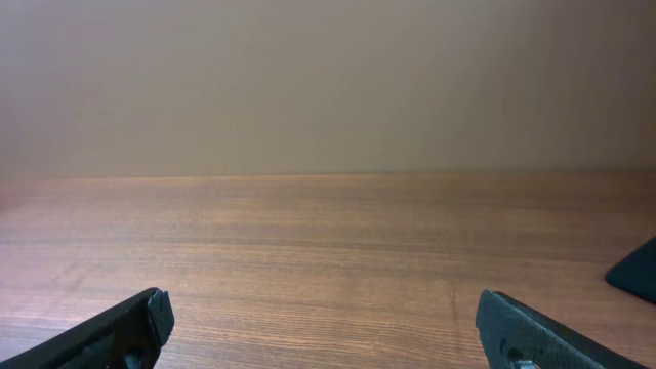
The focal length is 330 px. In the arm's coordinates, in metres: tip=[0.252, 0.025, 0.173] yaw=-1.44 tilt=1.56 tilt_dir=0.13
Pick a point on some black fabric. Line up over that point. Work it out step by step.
Black fabric: pixel (631, 275)
Going straight down, the gripper lands: below the picture
Offset right in the picture ≈ 0.300 m
Offset up in the picture ≈ 0.198 m
Picture right, in the arm's axes = (cos(yaw), sin(yaw)) = (cos(-1.44), sin(-1.44)) = (0.130, -0.991)
Picture up, in the arm's axes = (-sin(yaw), cos(yaw)) = (0.991, 0.130)
Move = offset right × picture right + offset up × picture up = 0.300 × (0.130, -0.991) + 0.198 × (0.991, 0.130) = (0.235, -0.272) m
Target = tip + move = (0.252, 0.025) + (0.235, -0.272) = (0.487, -0.247) m
Distance to move = √(0.235² + (-0.272)²) = 0.359 m
Lined up to begin with (within 0.02 m)? 0.359 ≥ 0.02, so no
